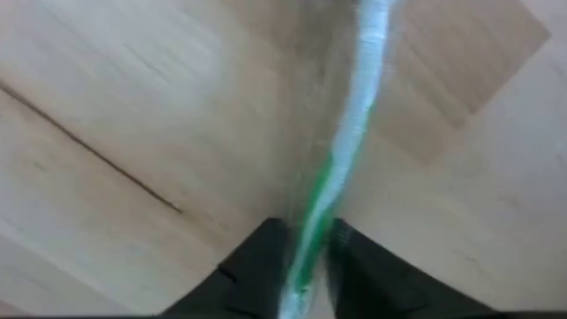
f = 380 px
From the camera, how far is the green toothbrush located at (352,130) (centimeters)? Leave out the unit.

9.3

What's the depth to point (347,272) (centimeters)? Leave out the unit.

8.4

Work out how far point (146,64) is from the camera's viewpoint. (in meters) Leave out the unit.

0.090

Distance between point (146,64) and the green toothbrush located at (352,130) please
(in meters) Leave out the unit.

0.051

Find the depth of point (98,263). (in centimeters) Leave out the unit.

10.7

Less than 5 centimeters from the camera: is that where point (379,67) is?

Nope.

